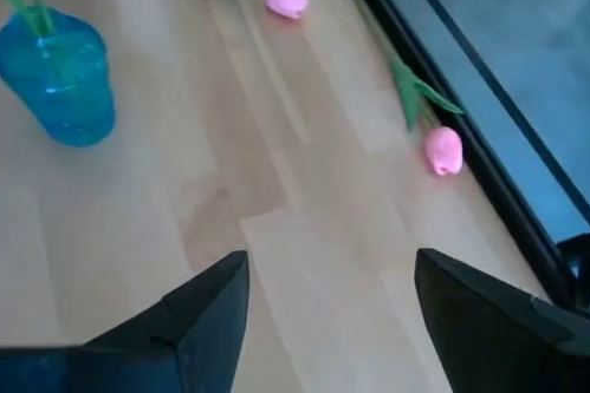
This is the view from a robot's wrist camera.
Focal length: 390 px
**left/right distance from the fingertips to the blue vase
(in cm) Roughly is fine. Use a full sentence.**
Laterally, the blue vase lies away from the gripper tips by 17 centimetres to the left.

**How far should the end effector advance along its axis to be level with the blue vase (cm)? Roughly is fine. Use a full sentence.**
The blue vase lies ahead of the gripper tips, along the gripper axis, by 17 centimetres.

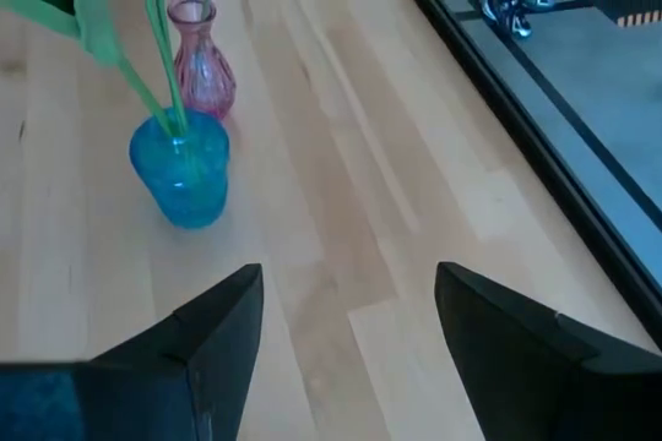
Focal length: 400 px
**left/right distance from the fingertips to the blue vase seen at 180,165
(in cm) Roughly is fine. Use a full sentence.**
Laterally, the blue vase seen at 180,165 lies away from the gripper tips by 10 centimetres to the left.

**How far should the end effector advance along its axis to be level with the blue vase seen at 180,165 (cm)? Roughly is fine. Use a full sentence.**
The blue vase seen at 180,165 lies ahead of the gripper tips, along the gripper axis, by 17 centimetres.

